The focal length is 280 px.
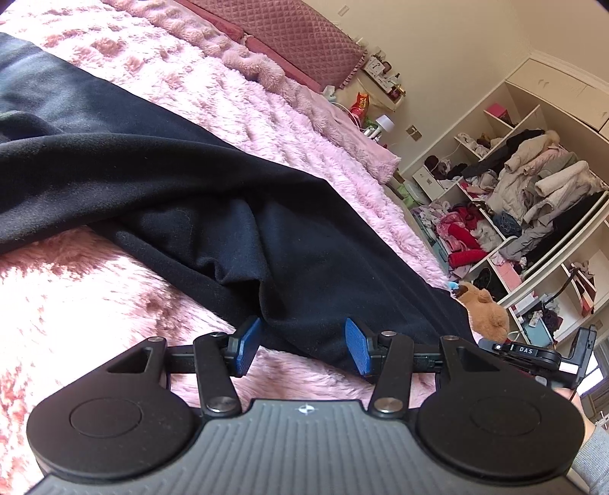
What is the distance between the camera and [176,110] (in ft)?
0.919

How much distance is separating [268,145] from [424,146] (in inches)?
104.15

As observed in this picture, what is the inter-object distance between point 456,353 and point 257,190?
206 mm

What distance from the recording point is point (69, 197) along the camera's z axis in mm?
103

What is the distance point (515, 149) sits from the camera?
1.811 m

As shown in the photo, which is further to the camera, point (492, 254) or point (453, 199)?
point (453, 199)

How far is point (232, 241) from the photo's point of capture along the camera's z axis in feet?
0.623

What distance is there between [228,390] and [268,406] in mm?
12

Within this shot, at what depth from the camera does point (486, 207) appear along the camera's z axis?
193.6cm

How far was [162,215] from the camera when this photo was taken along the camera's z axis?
0.157m

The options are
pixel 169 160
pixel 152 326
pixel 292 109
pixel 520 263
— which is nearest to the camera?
pixel 152 326

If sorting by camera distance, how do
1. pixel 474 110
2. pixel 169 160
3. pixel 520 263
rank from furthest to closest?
pixel 474 110 → pixel 520 263 → pixel 169 160

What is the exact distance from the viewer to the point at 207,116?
326 millimetres

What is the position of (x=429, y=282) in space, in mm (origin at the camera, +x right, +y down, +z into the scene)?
(228, 54, 490)

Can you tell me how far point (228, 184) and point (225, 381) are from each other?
0.173 m

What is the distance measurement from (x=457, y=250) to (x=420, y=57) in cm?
167.4

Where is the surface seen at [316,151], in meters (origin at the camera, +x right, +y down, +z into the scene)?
(0.018, -0.199, 0.531)

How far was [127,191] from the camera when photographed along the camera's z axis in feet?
0.452

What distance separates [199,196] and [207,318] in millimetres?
88

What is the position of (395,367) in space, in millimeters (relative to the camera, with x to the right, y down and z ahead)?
(27, 34, 77)

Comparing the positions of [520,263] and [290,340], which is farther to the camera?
[520,263]

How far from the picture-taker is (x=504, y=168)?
72.27 inches

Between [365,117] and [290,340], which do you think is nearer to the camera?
[290,340]
